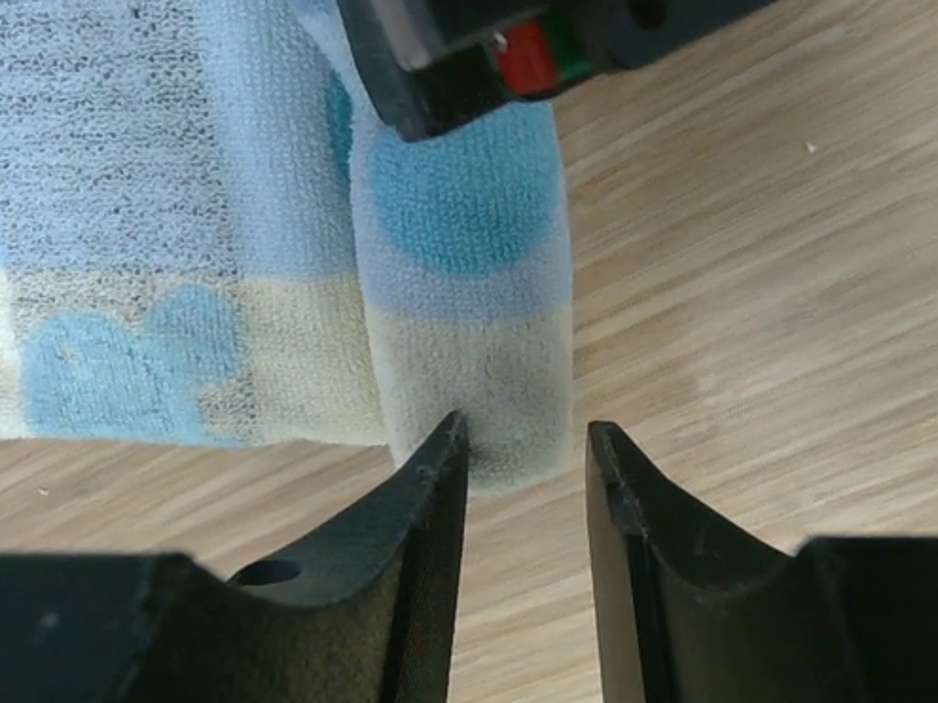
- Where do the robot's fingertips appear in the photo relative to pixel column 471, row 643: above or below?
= above
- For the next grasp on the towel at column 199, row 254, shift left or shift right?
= left
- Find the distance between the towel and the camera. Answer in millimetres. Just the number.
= 160
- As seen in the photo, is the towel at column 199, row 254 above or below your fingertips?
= above
